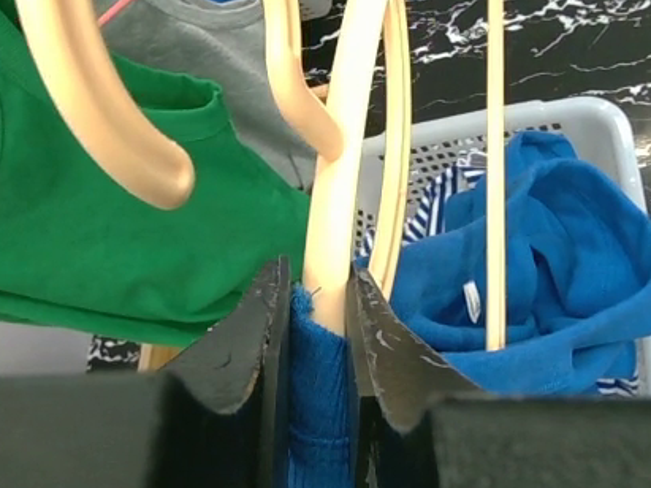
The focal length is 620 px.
> What's the spacing between the jaw tips and the basket at [596, 127], in millimeters? Number only.
391
